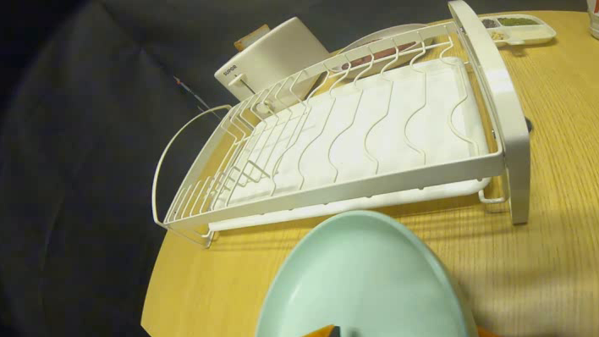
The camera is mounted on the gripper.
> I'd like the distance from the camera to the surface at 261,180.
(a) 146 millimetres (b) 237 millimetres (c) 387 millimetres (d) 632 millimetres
(c)
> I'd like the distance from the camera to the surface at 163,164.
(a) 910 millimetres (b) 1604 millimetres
(a)
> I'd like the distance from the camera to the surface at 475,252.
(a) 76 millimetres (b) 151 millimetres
(b)
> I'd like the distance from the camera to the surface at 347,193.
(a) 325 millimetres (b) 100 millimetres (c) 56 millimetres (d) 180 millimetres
(d)
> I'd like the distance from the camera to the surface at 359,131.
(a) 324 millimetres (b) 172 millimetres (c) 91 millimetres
(a)
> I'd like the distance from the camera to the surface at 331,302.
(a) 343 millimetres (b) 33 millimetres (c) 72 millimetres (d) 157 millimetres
(d)
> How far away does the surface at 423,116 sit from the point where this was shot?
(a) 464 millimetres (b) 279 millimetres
(b)
